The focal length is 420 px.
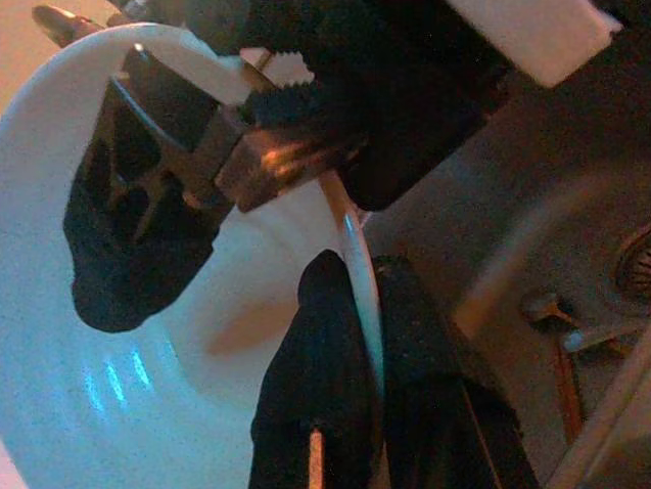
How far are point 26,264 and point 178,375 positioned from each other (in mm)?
67

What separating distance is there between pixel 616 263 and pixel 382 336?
1.394ft

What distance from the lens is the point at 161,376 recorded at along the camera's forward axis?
0.515ft

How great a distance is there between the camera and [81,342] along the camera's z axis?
157 millimetres

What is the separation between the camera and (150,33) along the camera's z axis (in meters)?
0.08

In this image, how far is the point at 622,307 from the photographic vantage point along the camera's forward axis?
1.228 ft

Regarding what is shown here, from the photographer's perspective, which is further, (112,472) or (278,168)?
(112,472)

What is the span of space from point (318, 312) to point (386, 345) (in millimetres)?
13

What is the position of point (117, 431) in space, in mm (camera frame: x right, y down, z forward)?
(-77, 69, 150)

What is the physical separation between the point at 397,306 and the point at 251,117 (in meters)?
0.04

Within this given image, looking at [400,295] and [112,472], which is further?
[112,472]

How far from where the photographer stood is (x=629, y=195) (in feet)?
1.30

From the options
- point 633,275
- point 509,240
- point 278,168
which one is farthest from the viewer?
point 509,240

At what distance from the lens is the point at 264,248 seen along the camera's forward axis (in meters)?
0.13

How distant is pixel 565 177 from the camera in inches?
17.48

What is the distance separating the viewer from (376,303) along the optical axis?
69 mm

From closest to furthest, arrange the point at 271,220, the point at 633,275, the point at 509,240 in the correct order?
the point at 271,220
the point at 633,275
the point at 509,240

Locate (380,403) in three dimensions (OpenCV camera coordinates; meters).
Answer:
(0.009, 0.025, 0.064)

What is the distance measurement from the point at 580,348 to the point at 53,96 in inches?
16.68

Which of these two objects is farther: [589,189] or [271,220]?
[589,189]

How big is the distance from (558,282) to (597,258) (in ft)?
0.14

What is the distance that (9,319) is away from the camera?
14.7cm

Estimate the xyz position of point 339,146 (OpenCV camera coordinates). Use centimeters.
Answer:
(0.2, -1.7, 7.3)
